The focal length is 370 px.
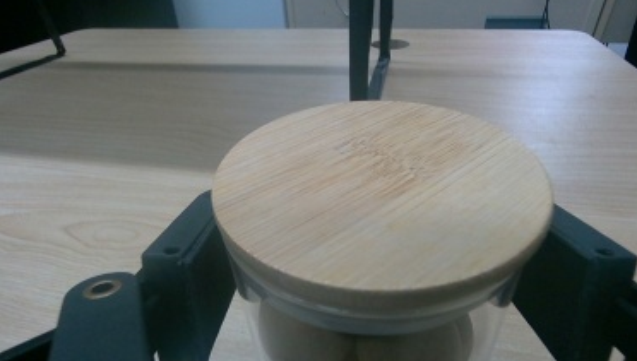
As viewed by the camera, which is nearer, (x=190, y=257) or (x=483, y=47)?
(x=190, y=257)

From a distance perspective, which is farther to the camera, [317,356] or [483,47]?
[483,47]

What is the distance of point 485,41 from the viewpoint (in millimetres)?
489

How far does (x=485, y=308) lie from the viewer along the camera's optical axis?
0.059 meters

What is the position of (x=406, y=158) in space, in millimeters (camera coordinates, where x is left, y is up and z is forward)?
(-18, 5, 75)

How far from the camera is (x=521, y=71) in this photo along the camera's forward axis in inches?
15.16

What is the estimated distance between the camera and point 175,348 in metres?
0.073

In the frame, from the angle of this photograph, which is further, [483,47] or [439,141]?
[483,47]

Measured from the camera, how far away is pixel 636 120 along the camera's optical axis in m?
0.277

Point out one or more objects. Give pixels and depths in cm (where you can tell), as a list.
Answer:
- overhanging bamboo lid (382, 197): 6.6 cm
- glass jar (374, 344)

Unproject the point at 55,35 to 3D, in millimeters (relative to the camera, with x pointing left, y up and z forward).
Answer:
(380, 211, 552)

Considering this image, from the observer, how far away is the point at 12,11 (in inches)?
47.66

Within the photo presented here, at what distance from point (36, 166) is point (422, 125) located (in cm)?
28.9

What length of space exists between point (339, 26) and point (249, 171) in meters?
1.598

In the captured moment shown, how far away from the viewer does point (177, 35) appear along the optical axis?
24.50 inches

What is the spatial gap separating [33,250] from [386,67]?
34.8cm

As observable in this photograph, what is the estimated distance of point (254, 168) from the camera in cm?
7.6

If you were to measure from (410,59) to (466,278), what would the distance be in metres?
0.431
